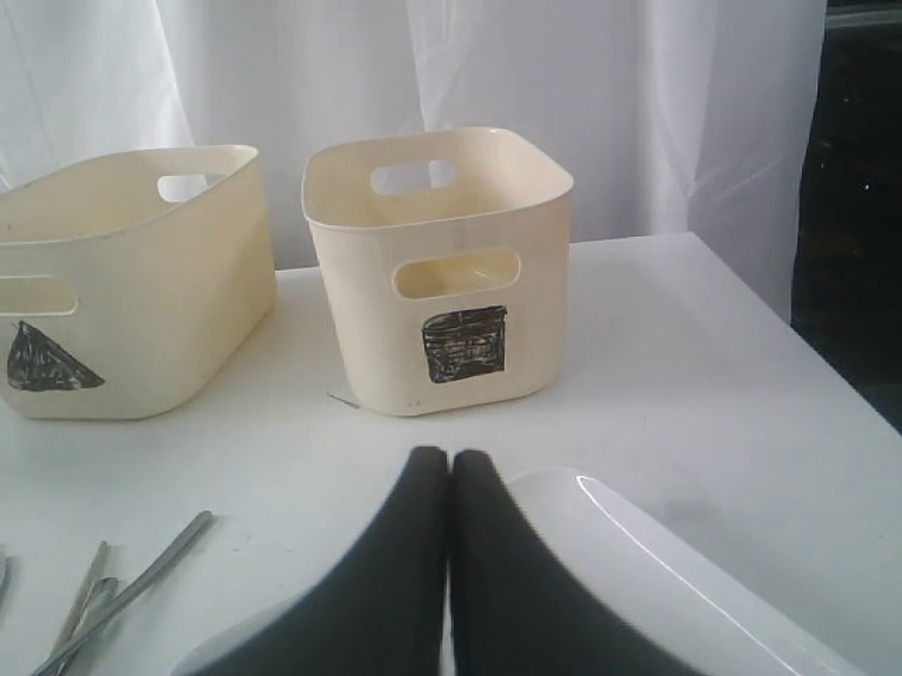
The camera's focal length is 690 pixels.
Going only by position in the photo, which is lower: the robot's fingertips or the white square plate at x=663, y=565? the white square plate at x=663, y=565
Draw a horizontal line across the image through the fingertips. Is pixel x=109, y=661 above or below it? below
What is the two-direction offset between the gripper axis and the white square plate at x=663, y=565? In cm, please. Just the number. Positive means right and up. (10.7, -16.5)
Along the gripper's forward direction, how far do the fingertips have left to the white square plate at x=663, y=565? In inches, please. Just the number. 6.9
